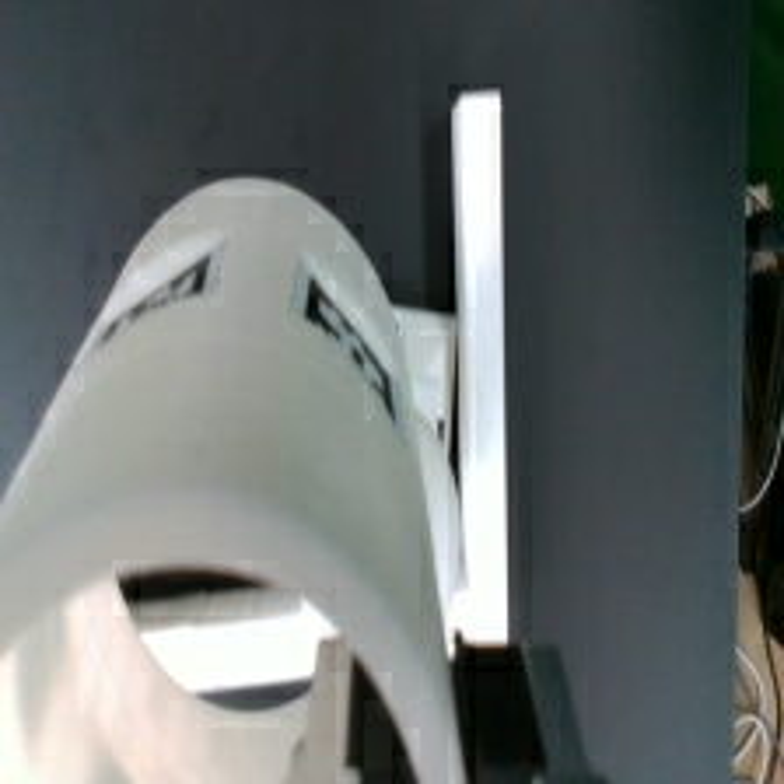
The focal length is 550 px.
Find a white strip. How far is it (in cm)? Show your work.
Pixel: (484, 614)
Edge pixels: (459, 367), (501, 367)
Apparent size = 501 − 459 = 42 px
Physical size ≈ 2.2 cm
Depth = focal length × physical size ÷ apparent size = 550 × 2.2 ÷ 42 = 28.8 cm
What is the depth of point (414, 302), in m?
0.32
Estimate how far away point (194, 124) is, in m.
0.30
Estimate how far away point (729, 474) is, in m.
0.34
